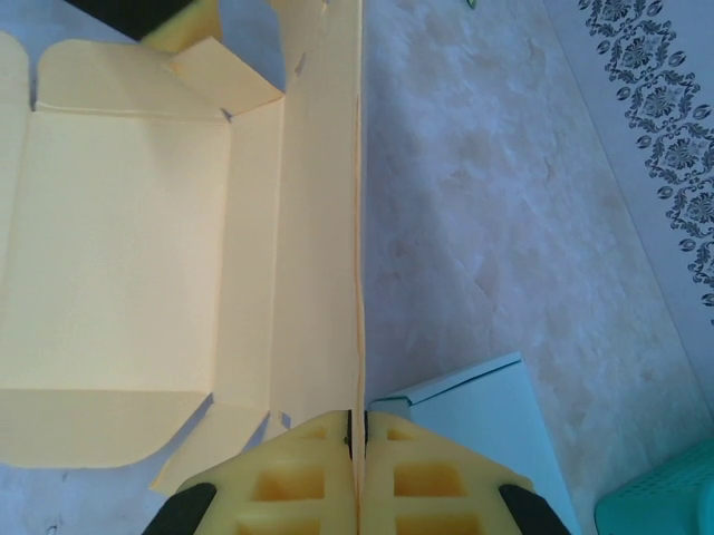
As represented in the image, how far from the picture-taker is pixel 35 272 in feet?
0.647

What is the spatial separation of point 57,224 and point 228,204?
78mm

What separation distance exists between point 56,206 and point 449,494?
216 mm

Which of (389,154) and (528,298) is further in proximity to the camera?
(528,298)

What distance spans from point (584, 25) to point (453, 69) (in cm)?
20.6

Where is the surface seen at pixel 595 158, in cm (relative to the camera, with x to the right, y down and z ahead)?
(27.0, -12.9, 49.3)

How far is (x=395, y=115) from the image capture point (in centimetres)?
37.2

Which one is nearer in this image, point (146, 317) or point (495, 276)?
point (146, 317)

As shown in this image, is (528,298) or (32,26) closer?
(32,26)

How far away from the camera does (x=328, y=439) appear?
0.257ft

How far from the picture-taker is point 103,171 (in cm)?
21.2

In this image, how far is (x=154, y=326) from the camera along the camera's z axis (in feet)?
0.672

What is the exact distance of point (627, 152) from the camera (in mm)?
486

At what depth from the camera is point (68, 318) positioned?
197mm

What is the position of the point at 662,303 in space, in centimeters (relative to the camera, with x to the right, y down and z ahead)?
(33.3, 3.4, 47.5)

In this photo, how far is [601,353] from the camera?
1.335 ft

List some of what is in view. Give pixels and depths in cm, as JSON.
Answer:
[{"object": "light blue card box", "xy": [491, 414], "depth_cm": 27.9}, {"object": "flat base panel", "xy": [124, 246], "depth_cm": 20.8}]

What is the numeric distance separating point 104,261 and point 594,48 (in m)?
0.550
